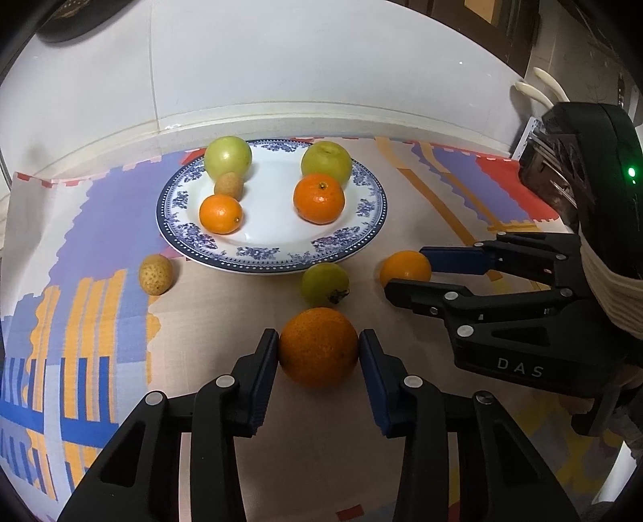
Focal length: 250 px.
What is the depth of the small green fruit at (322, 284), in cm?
14.8
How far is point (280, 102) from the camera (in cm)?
27.1
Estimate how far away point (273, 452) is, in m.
0.100
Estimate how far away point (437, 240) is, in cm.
21.6
